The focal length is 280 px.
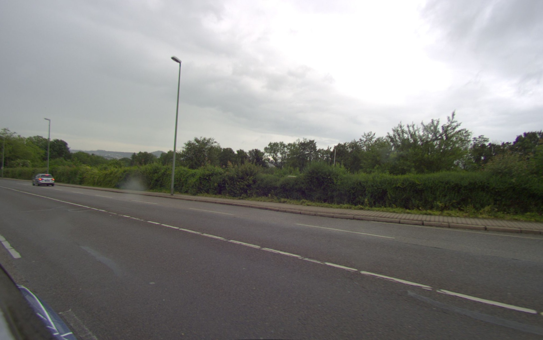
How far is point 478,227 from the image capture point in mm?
9262

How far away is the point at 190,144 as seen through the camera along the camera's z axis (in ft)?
97.0

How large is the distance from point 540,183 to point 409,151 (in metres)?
5.35

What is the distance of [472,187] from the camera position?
38.0ft

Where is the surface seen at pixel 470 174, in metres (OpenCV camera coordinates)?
(8.51, 0.23, 11.83)

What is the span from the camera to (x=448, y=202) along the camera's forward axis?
466 inches

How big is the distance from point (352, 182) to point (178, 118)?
557 inches

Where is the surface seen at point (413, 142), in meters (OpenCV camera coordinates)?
(8.98, -1.55, 17.28)

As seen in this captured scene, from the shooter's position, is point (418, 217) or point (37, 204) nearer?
point (418, 217)

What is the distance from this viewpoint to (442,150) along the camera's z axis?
15.7m

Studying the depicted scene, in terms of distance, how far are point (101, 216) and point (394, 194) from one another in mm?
12207

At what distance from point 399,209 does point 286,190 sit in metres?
6.32

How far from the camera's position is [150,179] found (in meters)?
26.5

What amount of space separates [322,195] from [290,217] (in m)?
4.23

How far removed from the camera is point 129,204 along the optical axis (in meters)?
15.0

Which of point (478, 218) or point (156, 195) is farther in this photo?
point (156, 195)

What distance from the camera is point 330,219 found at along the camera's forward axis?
38.4 feet

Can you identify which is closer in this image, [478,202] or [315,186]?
[478,202]

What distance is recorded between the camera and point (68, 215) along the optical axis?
1042cm

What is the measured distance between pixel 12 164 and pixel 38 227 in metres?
95.9

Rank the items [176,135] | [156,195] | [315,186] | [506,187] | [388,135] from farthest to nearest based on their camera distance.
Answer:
[156,195] → [176,135] → [388,135] → [315,186] → [506,187]

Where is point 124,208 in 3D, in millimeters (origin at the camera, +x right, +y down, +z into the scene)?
(-6476, 1757, 12776)

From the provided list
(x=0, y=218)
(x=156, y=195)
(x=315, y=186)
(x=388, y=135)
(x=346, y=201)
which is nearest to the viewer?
(x=0, y=218)
